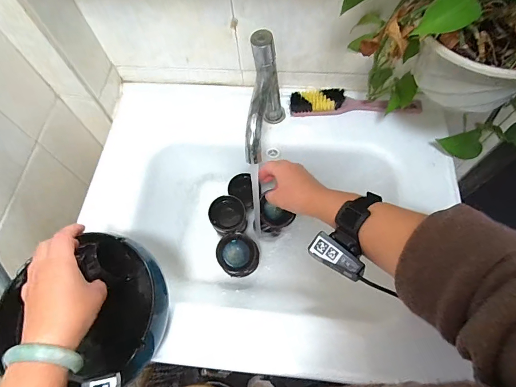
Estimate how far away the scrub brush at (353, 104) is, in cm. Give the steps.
Edge pixels: (289, 105), (421, 102)
Physical span across the view ~ 23.7 cm
Apparent span = sqrt((421 - 289)**2 + (105 - 102)**2) = 132 px
Focal length ~ 320 px
Depth = focal length * physical span / apparent span = 320 * 23.7 / 132 = 57.5 cm
